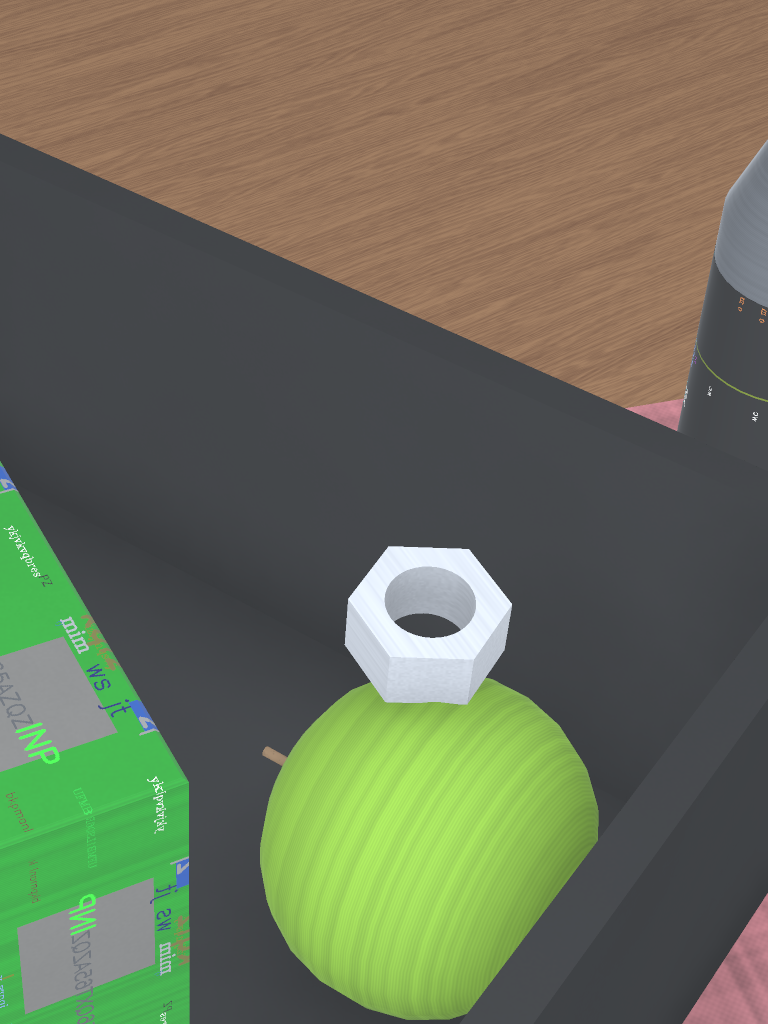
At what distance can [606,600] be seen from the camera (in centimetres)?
50.9

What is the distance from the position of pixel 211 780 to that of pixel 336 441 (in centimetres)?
9.7

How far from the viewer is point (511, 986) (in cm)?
36.1

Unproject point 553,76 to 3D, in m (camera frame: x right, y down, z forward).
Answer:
(0.182, -0.467, 2.190)

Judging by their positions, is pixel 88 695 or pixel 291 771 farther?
pixel 291 771

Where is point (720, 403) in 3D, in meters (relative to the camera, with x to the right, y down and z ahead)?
(0.097, -0.031, 0.591)

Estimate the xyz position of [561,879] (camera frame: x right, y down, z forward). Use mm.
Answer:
(40, 82, 455)

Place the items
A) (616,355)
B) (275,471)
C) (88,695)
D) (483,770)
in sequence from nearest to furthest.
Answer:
(88,695)
(483,770)
(275,471)
(616,355)

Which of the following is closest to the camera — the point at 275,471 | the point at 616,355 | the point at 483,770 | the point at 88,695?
the point at 88,695

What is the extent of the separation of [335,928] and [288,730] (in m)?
0.12

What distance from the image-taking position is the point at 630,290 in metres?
1.90

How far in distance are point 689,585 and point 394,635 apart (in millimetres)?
82

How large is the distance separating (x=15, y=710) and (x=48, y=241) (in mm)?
255

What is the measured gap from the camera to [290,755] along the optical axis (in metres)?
0.48

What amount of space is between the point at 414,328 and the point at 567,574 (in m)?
0.07

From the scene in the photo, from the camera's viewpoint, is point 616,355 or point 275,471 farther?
point 616,355

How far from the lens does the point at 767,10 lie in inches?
91.84

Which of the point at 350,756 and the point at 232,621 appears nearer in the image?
the point at 350,756

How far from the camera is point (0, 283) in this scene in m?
0.58

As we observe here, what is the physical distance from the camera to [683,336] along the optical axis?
1.85 metres

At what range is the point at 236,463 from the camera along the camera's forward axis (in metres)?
0.56

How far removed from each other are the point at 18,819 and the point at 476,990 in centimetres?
17.6

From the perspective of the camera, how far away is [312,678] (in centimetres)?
57.4
